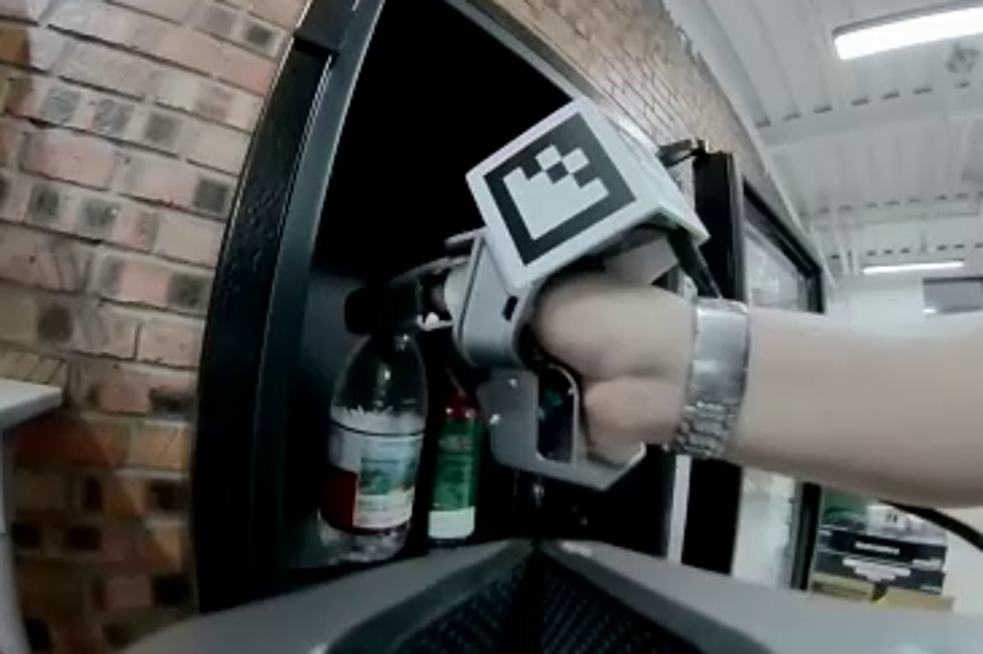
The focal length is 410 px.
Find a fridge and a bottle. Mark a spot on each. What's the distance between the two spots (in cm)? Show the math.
Fridge: pixel (408, 76), depth ~ 24.9 cm
Bottle: pixel (378, 437), depth ~ 24.2 cm
Offset in the image plane ~ 24.6 cm
Depth offset = 24.9 - 24.2 = 0.7 cm
Total distance = sqrt(offset in the image plane**2 + depth offset**2) = sqrt(24.6**2 + 0.7**2) = 24.6 cm
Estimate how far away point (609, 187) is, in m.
0.148
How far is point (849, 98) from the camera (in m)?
2.121
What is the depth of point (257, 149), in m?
0.133
